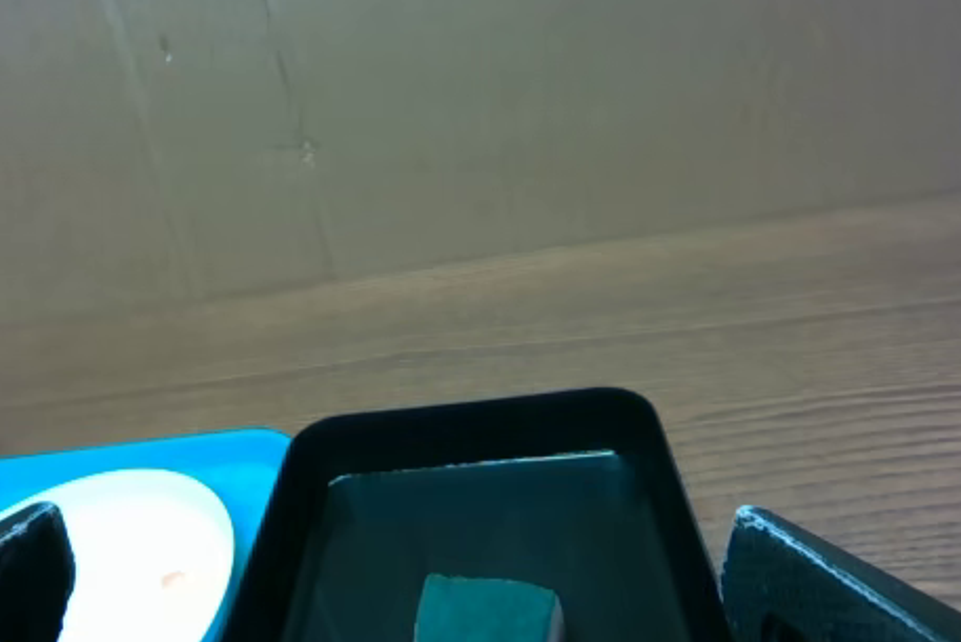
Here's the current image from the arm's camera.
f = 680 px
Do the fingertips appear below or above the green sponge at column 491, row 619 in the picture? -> above
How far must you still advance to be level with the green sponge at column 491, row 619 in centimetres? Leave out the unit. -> 11.1
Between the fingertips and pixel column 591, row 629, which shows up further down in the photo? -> pixel column 591, row 629
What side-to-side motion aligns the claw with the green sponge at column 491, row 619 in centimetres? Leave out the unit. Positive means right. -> +3.6
